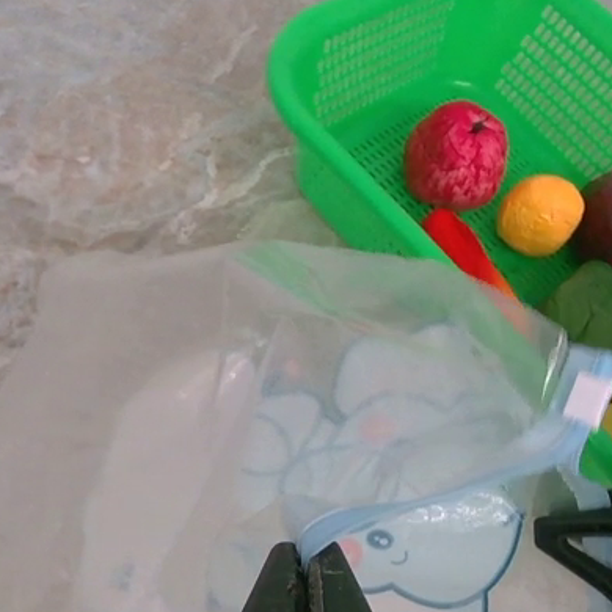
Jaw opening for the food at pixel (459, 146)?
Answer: 6.7 cm
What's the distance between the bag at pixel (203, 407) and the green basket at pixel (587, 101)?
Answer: 36.9 cm
